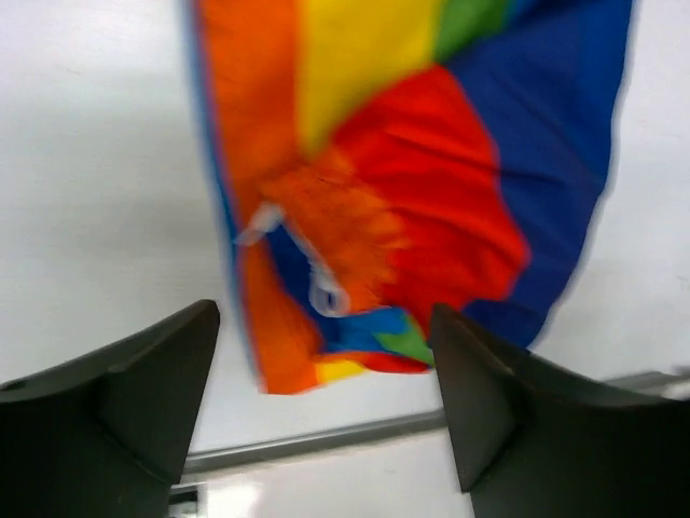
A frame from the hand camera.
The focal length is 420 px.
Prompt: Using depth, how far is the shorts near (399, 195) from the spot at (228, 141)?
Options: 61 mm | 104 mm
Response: 104 mm

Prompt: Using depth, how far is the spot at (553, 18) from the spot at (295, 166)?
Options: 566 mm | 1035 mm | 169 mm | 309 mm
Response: 169 mm

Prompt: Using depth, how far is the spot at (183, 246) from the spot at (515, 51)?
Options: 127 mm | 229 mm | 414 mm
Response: 229 mm

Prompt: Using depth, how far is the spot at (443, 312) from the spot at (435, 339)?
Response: 13 mm.

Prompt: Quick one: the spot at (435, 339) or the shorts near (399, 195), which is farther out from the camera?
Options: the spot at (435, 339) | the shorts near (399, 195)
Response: the shorts near (399, 195)

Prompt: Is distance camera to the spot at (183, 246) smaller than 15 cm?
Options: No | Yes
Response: No

